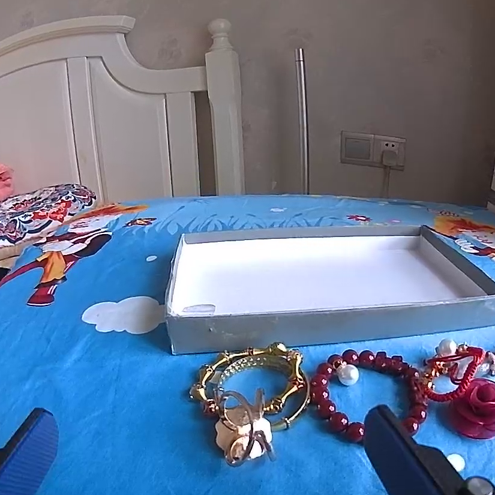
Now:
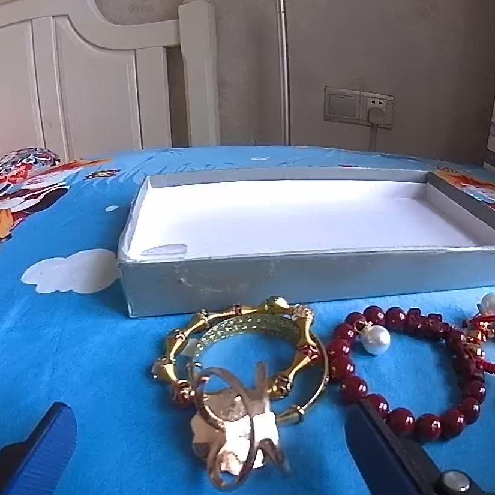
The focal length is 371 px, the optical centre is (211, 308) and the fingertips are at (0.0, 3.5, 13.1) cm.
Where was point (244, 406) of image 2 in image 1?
[248, 417]
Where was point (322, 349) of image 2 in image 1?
[306, 381]
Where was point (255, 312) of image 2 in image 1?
[262, 353]
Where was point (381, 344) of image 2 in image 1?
[351, 378]
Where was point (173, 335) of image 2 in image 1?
[204, 368]
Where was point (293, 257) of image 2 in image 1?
[291, 315]
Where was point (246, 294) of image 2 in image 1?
[257, 339]
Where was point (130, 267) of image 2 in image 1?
[174, 320]
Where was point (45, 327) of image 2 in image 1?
[106, 359]
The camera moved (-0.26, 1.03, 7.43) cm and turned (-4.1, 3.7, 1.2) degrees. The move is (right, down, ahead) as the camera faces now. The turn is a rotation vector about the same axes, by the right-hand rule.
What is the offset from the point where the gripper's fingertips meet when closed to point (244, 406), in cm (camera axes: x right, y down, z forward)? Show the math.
Match in image 1: (248, 417)
Lens distortion: too large to triangulate
Depth by eye: about 11.8 cm
Right of the camera = (x - centre x) * depth / focal length = (244 - 211) * 11.8 / 371 = 1.0 cm
Down from the camera = (y - centre y) * depth / focal length = (406 - 308) * 11.8 / 371 = 3.1 cm
From the fingertips = (right, down, depth) - fingertips = (1.0, 3.1, 11.8) - (0.0, 3.5, 13.1) = (1.0, -0.4, -1.3) cm
Between the fingers? yes
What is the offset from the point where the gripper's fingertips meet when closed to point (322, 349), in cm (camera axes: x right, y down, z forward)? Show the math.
Match in image 1: (306, 381)
Lens distortion: small
Without the rotation = (306, 381) rotated by (4.1, -3.7, -1.2) degrees = (281, 351)
Parallax in x = 281 - 322 = -41 px
Pixels from centre = 281 - 211 = 70 px
Depth = (focal length * move right - pixels from centre * move ahead) / parallax = (371 * (-0.26) - 70 * 7.43) / (-41) = (-96.46 - 520.1) / (-41) = -616.56 / (-41) = 15.0 cm
Right of the camera: about 4.7 cm
Down from the camera: about 1.7 cm
From the fingertips = (right, down, depth) - fingertips = (4.7, 1.7, 15.0) - (0.0, 3.5, 13.1) = (4.7, -1.8, 1.9) cm
Between the fingers? no
